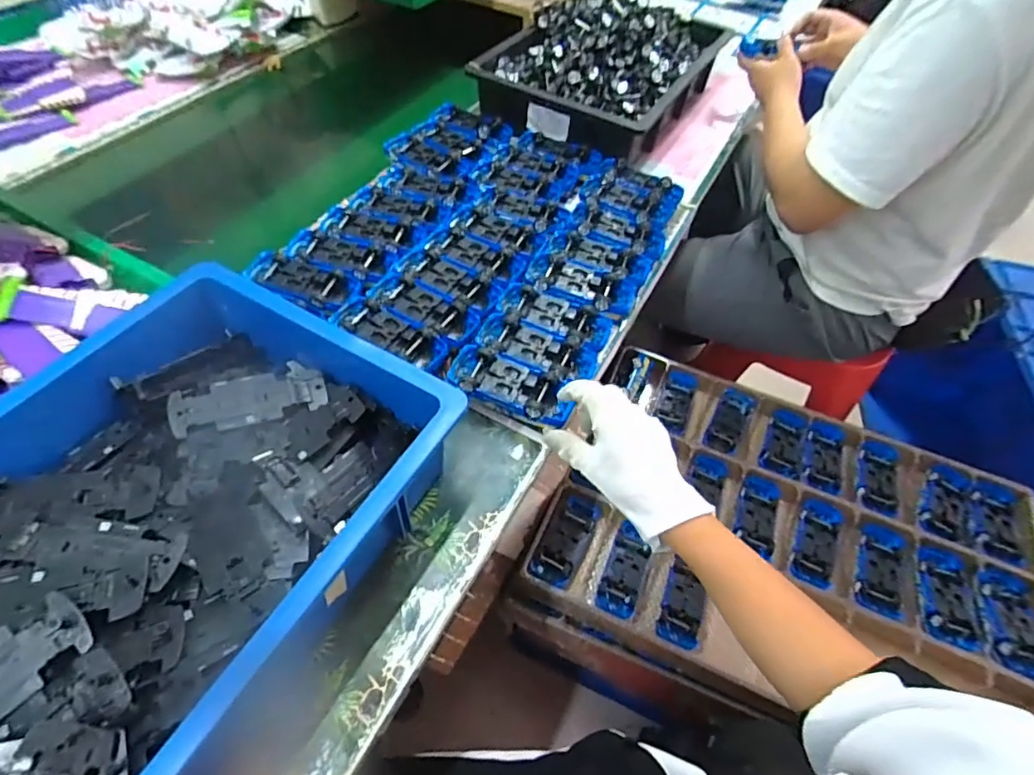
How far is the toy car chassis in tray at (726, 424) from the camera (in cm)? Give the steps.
Edge pixels: (743, 391), (717, 451)
True size ≈ 10.8 cm
Size in the image = √((743 − 717)² + (451 − 391)²) = 65 px
Focal length ≈ 520 px
Depth = focal length × true size ÷ size in the image = 520 × 10.8 ÷ 65 = 86.4 cm
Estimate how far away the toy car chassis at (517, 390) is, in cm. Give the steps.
Edge pixels: (449, 367), (573, 410)
True size ≈ 13.6 cm
Size in the image = √((573 − 449)² + (410 − 367)²) = 131 px
Depth = focal length × true size ÷ size in the image = 520 × 13.6 ÷ 131 = 54.0 cm
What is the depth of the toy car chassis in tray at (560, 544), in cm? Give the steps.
Edge pixels: (588, 495), (543, 581)
True size ≈ 13.5 cm
Size in the image = √((588 − 543)² + (581 − 495)²) = 97 px
Depth = focal length × true size ÷ size in the image = 520 × 13.5 ÷ 97 = 72.4 cm
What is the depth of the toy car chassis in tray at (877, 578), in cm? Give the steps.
Edge pixels: (883, 526), (877, 614)
True size ≈ 12.2 cm
Size in the image = √((883 − 877)² + (614 − 526)²) = 88 px
Depth = focal length × true size ÷ size in the image = 520 × 12.2 ÷ 88 = 72.1 cm
